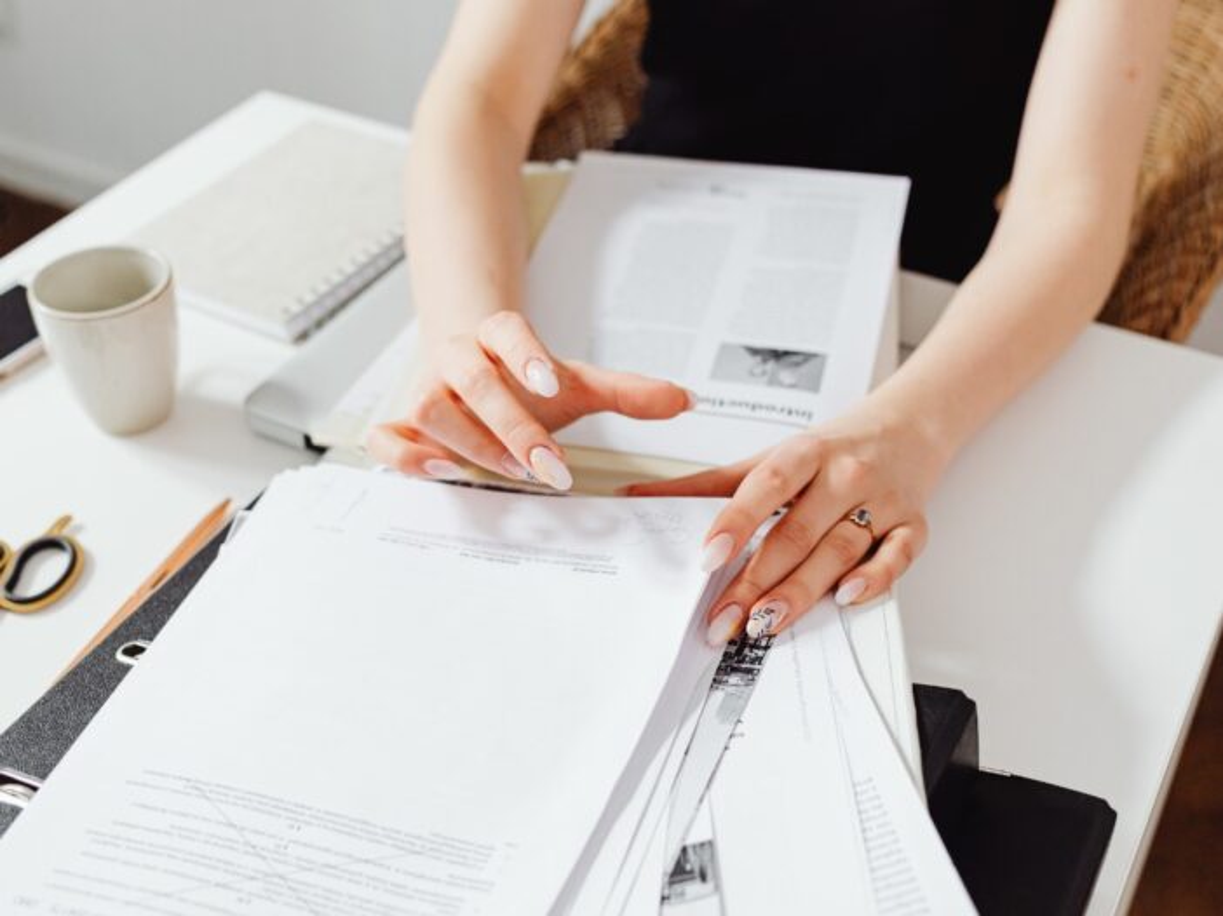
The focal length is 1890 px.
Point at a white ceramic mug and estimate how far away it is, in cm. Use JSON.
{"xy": [112, 333], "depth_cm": 98.8}
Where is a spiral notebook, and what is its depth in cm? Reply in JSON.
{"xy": [290, 230], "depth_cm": 118.5}
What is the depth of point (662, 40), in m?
1.34
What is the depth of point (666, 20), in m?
1.32
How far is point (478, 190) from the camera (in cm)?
109.9
